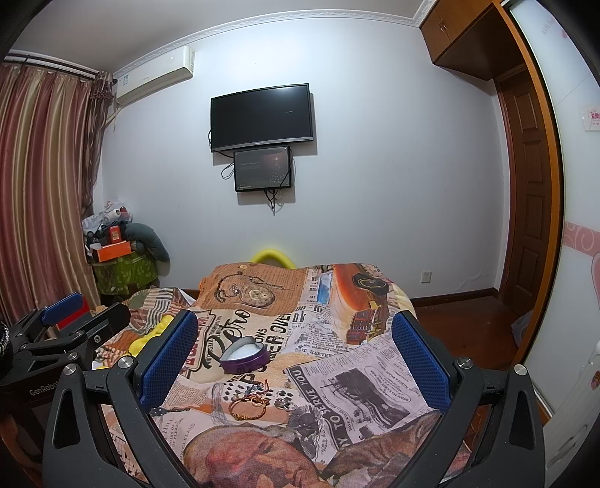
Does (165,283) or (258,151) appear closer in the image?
(258,151)

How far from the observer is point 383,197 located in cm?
152.0

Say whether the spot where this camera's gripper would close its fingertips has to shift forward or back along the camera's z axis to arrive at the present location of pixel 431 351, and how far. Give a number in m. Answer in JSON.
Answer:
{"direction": "back", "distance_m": 0.051}

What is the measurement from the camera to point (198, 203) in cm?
166.3

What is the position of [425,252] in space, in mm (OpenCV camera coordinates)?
(1028, 28, 1582)

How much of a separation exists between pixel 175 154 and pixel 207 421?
1863mm

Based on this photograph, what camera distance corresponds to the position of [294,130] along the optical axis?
1.410m

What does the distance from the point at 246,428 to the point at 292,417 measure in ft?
0.238

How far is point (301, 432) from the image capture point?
0.776 feet

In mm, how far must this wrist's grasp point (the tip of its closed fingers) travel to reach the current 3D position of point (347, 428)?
274

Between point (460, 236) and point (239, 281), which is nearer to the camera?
point (239, 281)

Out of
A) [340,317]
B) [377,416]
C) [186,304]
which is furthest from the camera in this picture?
[186,304]

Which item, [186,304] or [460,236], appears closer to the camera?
[186,304]

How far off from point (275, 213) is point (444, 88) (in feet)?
5.771

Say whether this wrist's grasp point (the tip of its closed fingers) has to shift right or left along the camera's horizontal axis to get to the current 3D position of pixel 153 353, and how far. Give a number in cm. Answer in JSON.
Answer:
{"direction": "left", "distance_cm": 5.8}

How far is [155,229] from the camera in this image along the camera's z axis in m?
1.746

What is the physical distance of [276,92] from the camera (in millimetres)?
1348

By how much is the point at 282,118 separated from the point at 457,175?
138.3cm

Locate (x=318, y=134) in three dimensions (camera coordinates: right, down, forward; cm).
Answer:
(17.9, -78.7, 146.3)

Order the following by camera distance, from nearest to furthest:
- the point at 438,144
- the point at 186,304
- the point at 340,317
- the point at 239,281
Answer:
the point at 340,317, the point at 239,281, the point at 186,304, the point at 438,144

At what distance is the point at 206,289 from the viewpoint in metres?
0.854

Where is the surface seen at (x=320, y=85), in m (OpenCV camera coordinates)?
(0.206, -1.181, 1.367)

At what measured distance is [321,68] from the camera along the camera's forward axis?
1.329 meters

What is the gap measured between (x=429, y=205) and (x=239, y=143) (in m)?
1.446

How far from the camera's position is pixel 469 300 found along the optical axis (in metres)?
1.610

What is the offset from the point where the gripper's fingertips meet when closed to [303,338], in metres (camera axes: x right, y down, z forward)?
(0.025, 0.173, 0.384)

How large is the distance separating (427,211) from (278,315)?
4.632 feet
